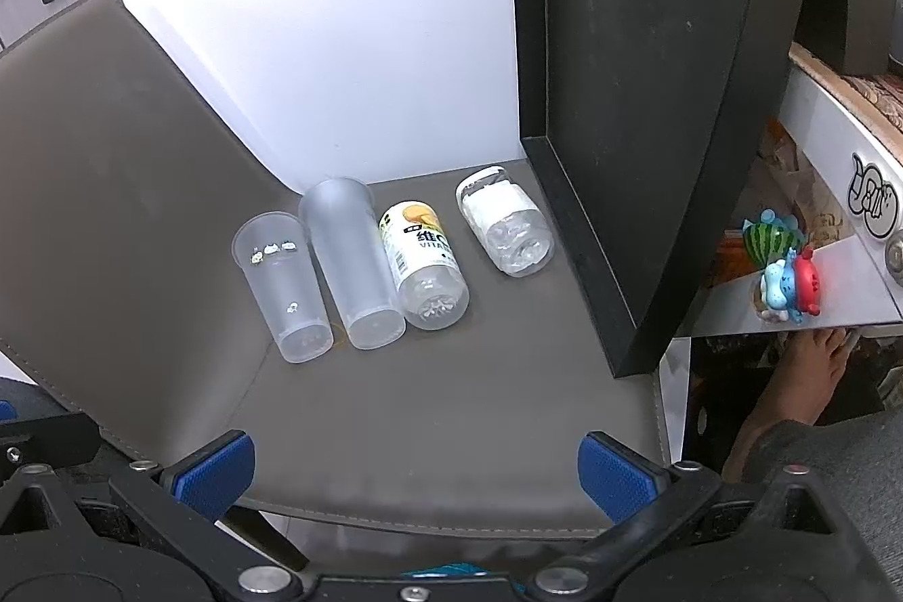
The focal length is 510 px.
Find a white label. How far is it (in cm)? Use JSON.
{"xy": [498, 202], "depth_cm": 45.0}
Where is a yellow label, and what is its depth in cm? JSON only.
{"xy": [422, 259], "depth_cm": 43.5}
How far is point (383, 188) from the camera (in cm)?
61.4
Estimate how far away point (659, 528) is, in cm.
6.7
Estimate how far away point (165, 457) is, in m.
0.407
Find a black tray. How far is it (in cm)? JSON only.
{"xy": [638, 103], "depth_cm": 32.1}
